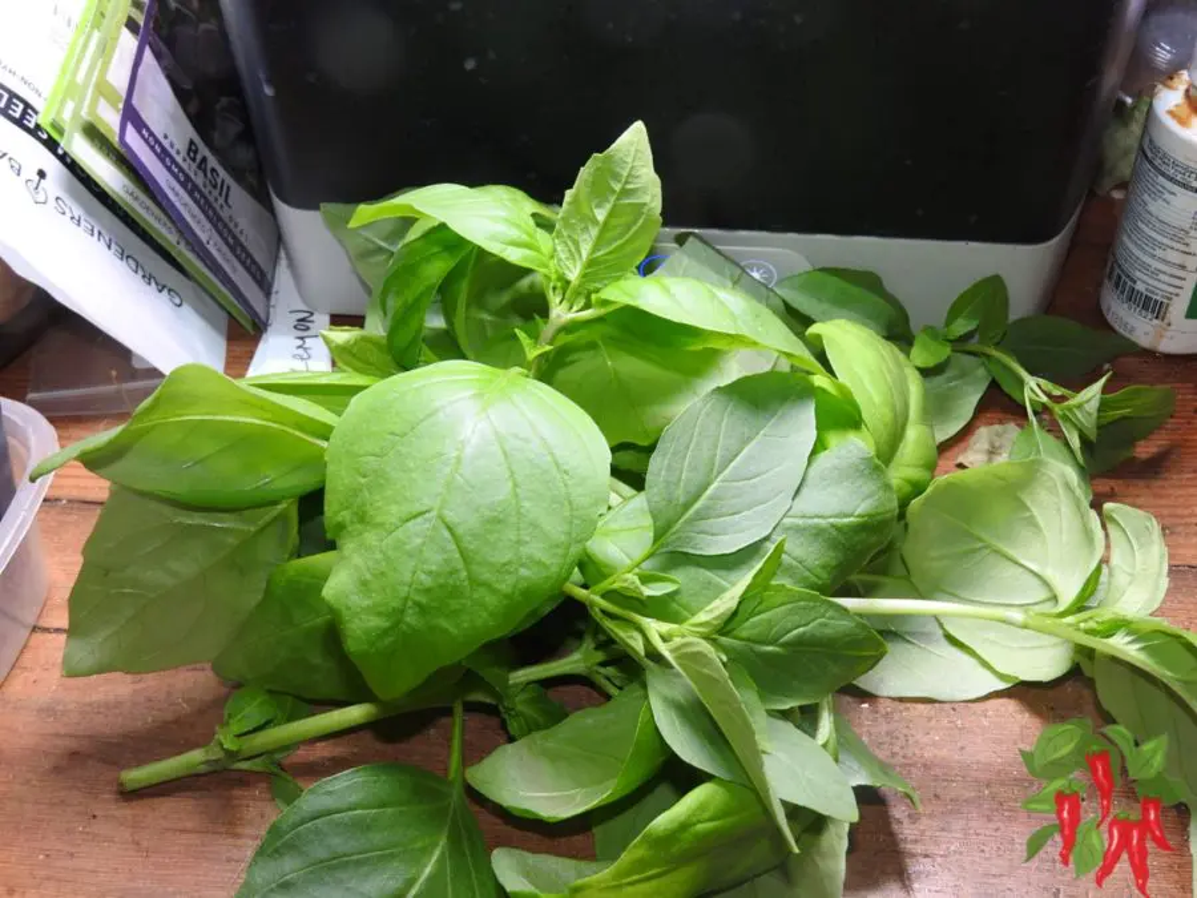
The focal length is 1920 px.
Q: Quick check: the white paper tag at column 290, row 331 wider than 40 millimetres? Reply YES or NO.
A: NO
Q: What's the end-to-end length of the white plastic base of unit, in mm? Tell me briefly.
A: About 271 millimetres.
Q: Looking at this photo, what's the depth of the green leaf at column 455, row 514, in mm? Tell me briefly.
A: Approximately 509 millimetres.
Q: will need to grip the green leaf at column 455, row 514, how wide is it
[mm] Tell me briefly.
A: My estimate is 72 millimetres.
